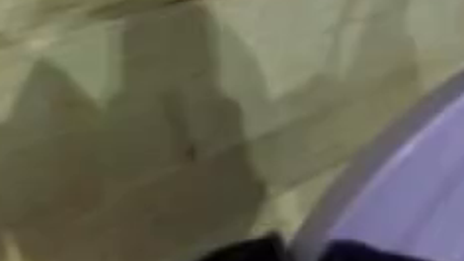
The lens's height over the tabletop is 312 millimeters.
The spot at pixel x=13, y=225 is 0 millimeters above the tabletop.
